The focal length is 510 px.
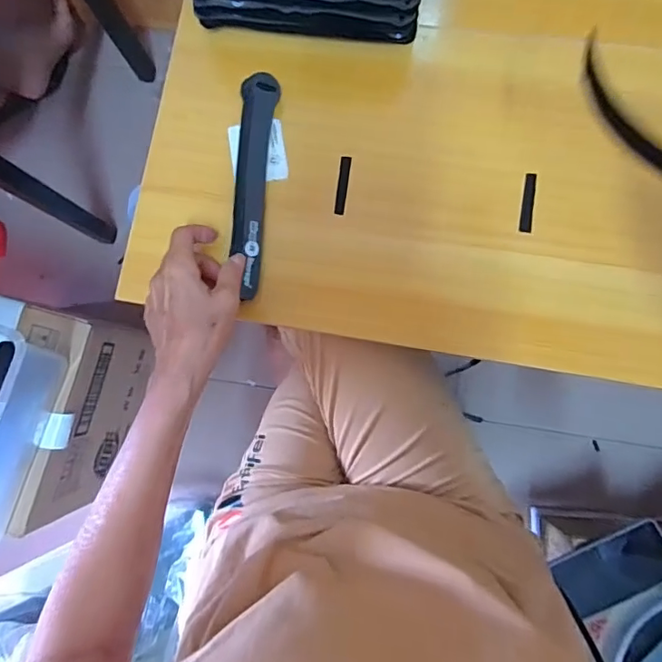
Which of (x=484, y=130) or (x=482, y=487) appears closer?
(x=484, y=130)

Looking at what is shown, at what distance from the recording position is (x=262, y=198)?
1.433 feet

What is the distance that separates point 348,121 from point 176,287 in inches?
8.88

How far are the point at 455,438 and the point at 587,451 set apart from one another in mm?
537

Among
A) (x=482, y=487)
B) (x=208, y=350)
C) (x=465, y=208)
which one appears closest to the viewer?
(x=208, y=350)

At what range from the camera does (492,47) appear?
45.9cm

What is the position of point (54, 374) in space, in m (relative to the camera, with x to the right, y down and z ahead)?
(-0.357, 0.053, 0.646)

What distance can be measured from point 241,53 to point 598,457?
84.4cm

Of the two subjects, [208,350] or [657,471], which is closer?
[208,350]

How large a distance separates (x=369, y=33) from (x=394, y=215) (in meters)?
0.169

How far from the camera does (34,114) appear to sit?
98.5 centimetres

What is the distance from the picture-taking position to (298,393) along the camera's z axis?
20.70 inches

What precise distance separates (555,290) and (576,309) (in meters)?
0.024

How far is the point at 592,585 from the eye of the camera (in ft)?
2.484

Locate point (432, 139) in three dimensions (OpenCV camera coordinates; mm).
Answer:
(91, -176, 450)

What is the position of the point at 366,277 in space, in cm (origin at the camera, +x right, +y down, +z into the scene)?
(3.1, -4.9, 44.5)

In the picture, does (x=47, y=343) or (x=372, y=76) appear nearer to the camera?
(x=372, y=76)

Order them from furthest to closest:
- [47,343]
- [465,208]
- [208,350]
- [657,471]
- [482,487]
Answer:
1. [657,471]
2. [47,343]
3. [482,487]
4. [465,208]
5. [208,350]

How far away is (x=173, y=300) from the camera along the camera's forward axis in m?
0.365

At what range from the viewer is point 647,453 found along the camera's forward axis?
896mm

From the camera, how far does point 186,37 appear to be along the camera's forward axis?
455 millimetres

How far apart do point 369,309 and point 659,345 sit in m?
0.240

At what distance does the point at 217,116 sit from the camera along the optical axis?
1.531 ft
